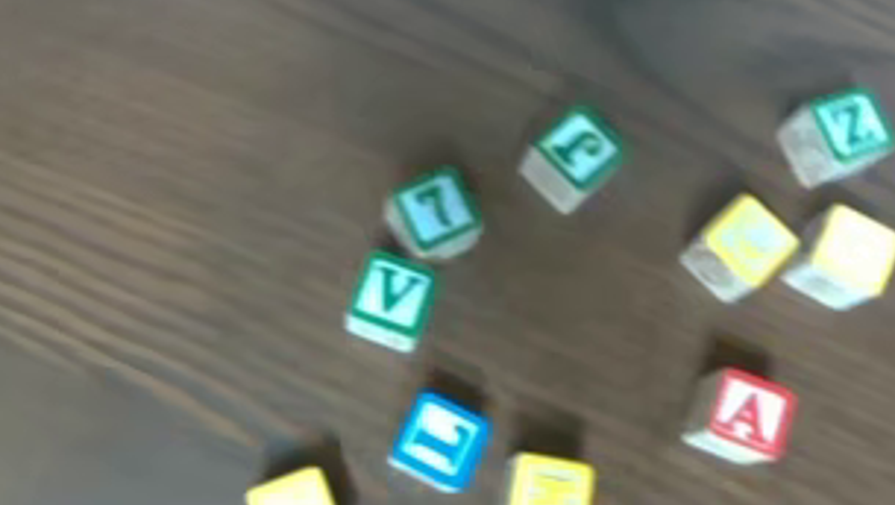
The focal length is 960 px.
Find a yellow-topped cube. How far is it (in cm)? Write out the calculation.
Pixel: (840, 271)
Endpoints: (822, 303), (864, 219)
Apparent size = √((864 − 822)² + (303 − 219)²) = 94 px
Physical size ≈ 3.9 cm
Depth = focal length × physical size ÷ apparent size = 960 × 3.9 ÷ 94 = 39.8 cm
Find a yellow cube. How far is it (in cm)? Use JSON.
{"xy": [291, 503], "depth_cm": 37.0}
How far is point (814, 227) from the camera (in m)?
0.41
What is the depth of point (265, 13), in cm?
44.8
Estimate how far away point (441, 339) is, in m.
0.41
